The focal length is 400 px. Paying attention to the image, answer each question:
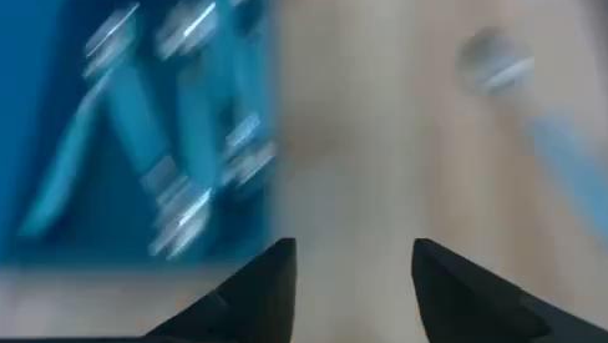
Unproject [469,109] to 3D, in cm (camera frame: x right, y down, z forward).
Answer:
(10.4, -3.9, 25.1)

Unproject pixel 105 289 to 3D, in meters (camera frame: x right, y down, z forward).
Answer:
(-0.112, 0.067, 0.229)

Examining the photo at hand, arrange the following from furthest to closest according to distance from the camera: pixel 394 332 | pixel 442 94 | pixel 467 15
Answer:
pixel 467 15 > pixel 442 94 > pixel 394 332

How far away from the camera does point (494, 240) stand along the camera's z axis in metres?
0.219

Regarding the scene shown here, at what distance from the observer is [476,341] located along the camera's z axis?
70 mm

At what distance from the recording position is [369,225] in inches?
9.02

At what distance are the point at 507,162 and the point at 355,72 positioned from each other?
11.1 centimetres

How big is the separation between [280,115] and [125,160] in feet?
0.334

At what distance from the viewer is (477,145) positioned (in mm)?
241

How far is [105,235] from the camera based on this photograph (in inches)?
9.44

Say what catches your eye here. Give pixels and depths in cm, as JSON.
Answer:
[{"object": "loose light-blue-handled spoon", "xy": [546, 131], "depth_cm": 24.0}]

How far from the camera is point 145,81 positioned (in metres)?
0.278

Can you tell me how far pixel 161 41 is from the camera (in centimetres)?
29.0

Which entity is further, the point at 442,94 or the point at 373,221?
the point at 442,94

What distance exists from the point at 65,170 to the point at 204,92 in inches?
3.85

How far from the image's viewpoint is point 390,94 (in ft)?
0.853

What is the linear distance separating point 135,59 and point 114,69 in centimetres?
1.6

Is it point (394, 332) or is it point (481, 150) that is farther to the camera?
point (481, 150)
